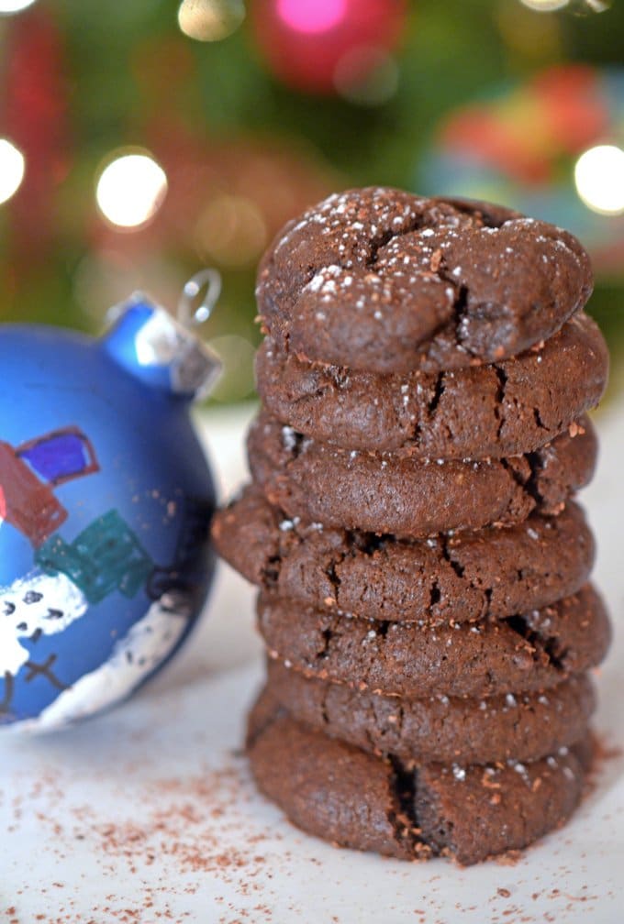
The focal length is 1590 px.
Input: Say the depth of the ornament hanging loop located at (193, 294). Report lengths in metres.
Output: 0.321
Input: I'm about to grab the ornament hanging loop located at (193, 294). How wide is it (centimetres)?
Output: 0.7
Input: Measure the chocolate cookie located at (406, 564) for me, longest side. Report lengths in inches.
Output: 2.5
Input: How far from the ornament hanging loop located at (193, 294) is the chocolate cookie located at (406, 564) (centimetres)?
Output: 8.5
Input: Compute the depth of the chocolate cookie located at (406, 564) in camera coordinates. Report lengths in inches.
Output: 10.5
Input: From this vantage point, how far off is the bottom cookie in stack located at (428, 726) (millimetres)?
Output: 274
